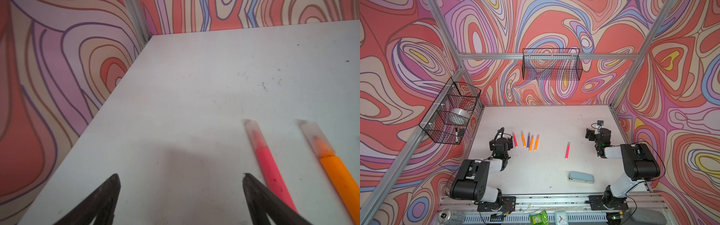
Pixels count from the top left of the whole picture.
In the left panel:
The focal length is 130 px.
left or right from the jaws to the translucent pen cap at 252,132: Right
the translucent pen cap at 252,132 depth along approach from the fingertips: 0.074 meters
